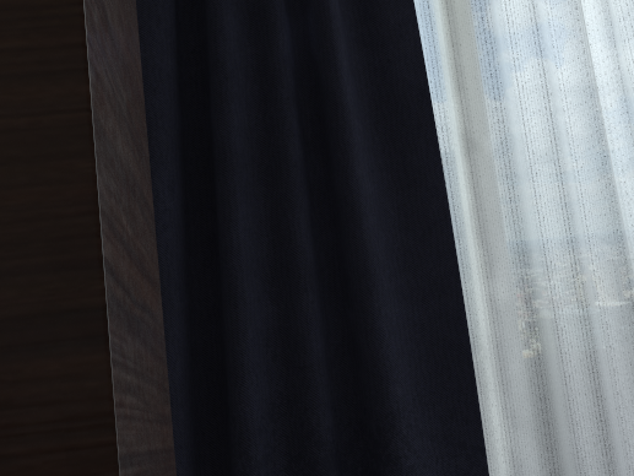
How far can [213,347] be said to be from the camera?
95.1 inches

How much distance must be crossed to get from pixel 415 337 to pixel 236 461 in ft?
1.54

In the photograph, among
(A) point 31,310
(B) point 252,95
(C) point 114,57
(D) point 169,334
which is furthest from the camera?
(B) point 252,95

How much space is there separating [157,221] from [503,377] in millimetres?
862

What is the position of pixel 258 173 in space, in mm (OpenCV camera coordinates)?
(-131, -145, 2443)

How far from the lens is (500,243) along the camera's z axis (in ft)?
8.22

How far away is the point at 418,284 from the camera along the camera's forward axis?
243 cm

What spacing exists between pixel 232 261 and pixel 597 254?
2.84 ft

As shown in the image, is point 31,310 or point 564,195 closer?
point 31,310

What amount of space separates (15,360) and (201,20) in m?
1.90

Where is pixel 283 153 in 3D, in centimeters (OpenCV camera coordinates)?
(-7, -19, 243)

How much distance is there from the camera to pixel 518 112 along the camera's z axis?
103 inches

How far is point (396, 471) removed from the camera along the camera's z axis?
231 cm

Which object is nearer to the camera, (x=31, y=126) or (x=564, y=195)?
(x=31, y=126)

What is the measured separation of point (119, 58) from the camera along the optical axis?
1000 millimetres

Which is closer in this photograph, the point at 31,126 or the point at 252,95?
the point at 31,126

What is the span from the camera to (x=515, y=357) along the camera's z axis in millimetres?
2468

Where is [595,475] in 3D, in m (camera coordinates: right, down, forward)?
(0.63, 0.54, 2.44)

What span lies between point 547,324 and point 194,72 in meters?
1.01

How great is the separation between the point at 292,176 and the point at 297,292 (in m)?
0.26

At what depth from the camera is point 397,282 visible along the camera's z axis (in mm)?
2421

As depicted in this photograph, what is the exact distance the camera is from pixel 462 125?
260cm

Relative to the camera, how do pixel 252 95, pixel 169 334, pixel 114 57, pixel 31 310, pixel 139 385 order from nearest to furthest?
1. pixel 31 310
2. pixel 139 385
3. pixel 114 57
4. pixel 169 334
5. pixel 252 95
